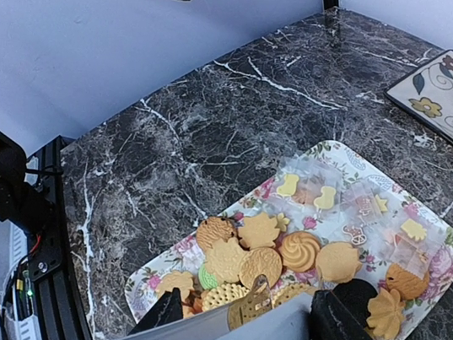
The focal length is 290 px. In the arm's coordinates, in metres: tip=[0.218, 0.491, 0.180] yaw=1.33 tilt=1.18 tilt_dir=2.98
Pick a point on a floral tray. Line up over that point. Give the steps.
Floral tray: at (185, 256)
Spot straight below the gripper: (286, 338)
Error right in the image ~ -0.101 m
Error up in the image ~ 0.085 m
Image right, in the arm's axes = (cos(yaw), sin(yaw)) = (cos(1.33), sin(1.33)) = (0.238, 0.971)
Image up, in the arm's axes = (-sin(yaw), cos(yaw)) = (-0.971, 0.238)
Move = error right * image right + error up * image up = -0.101 * (0.238, 0.971) + 0.085 * (-0.971, 0.238) = (-0.107, -0.078) m
New position = tip + move = (0.218, 0.491) + (-0.107, -0.078) = (0.111, 0.413) m
Distance to move = sqrt((-0.107)**2 + (-0.078)**2) = 0.132 m
Lined up before moving (within 0.02 m)? 0.132 >= 0.02, so no
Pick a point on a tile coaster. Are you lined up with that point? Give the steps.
Tile coaster: at (427, 94)
Spot straight below the gripper: (286, 338)
Error right in the image ~ 0.233 m
Error up in the image ~ 0.284 m
Image right, in the arm's axes = (cos(yaw), sin(yaw)) = (cos(1.33), sin(1.33)) = (0.238, 0.971)
Image up, in the arm's axes = (-sin(yaw), cos(yaw)) = (-0.971, 0.238)
Move = error right * image right + error up * image up = 0.233 * (0.238, 0.971) + 0.284 * (-0.971, 0.238) = (-0.220, 0.294) m
New position = tip + move = (0.218, 0.491) + (-0.220, 0.294) = (-0.002, 0.785) m
Distance to move = sqrt((-0.220)**2 + 0.294**2) = 0.367 m
Lined up (within 0.02 m)? 0.367 >= 0.02, so no
